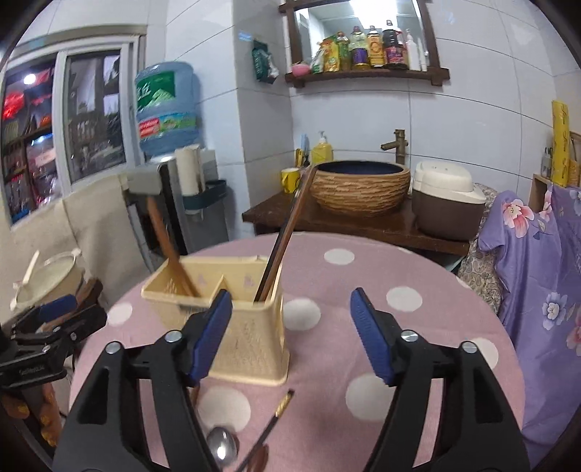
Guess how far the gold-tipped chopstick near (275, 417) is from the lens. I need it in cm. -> 19.3 cm
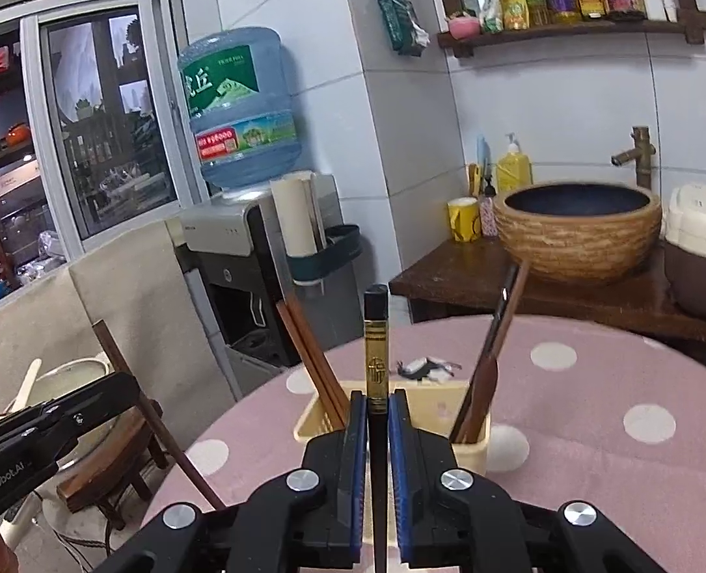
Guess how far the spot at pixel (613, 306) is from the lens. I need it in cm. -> 59.4 cm
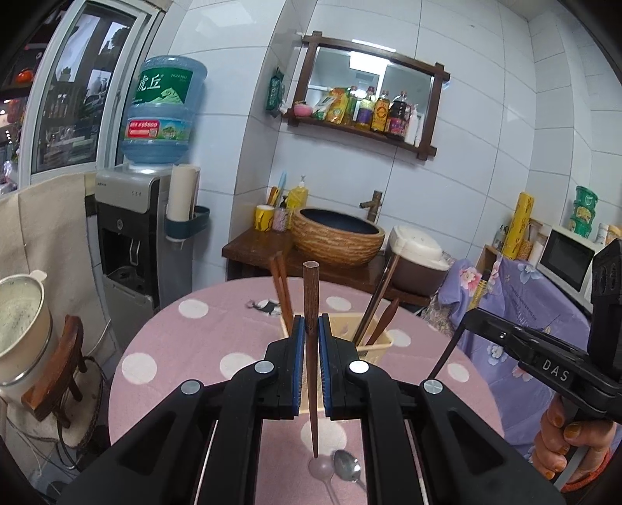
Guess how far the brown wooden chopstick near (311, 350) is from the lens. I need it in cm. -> 12.3 cm
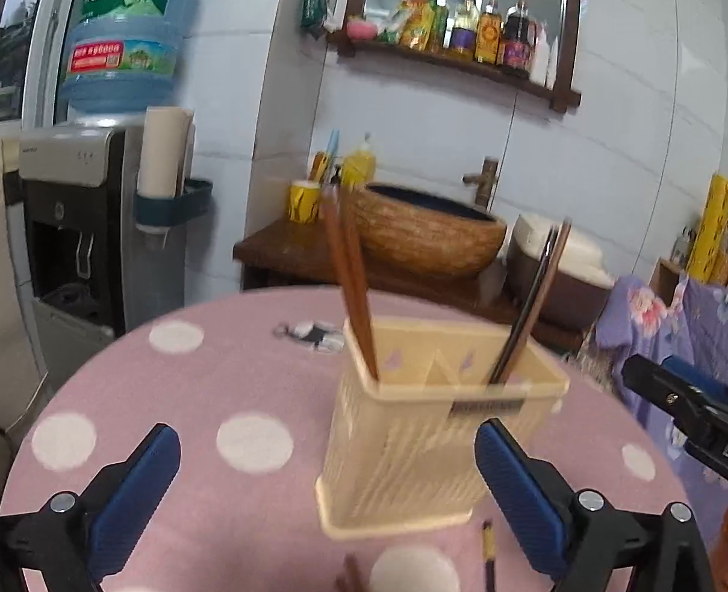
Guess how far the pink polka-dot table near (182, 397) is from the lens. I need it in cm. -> 32.6 cm
